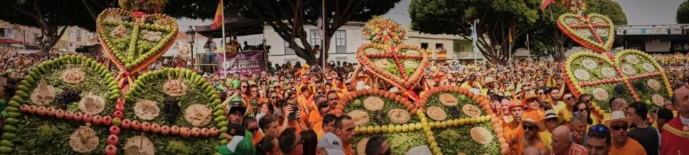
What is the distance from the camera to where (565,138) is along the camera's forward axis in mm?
4836

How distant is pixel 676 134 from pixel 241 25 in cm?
1868

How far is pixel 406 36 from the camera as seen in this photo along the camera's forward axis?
10.7m

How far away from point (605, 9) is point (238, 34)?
60624mm

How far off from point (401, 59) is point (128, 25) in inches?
176

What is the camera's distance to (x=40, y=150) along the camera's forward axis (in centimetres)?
469

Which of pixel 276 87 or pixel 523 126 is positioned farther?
pixel 276 87

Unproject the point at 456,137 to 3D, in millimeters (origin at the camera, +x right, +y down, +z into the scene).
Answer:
(1233, 660, 6285)

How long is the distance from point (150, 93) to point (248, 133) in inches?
39.8

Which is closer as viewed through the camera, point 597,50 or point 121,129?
point 121,129

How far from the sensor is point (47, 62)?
200 inches

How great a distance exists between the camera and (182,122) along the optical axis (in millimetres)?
5195

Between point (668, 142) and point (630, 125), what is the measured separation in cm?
141

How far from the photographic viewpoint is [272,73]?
2122 centimetres

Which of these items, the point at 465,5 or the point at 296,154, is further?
the point at 465,5

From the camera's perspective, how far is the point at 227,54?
20.0 m

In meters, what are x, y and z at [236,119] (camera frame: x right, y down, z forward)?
(-1.18, 0.46, 6.25)

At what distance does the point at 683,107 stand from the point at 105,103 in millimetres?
4874

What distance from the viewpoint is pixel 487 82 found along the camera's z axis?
13828 mm

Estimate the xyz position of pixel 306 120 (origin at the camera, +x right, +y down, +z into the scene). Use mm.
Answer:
(-516, 587, 7848)

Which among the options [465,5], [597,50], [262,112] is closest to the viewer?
[262,112]

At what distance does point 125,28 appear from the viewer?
281 inches

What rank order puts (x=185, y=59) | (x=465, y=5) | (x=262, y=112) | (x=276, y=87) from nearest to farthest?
(x=262, y=112), (x=276, y=87), (x=185, y=59), (x=465, y=5)
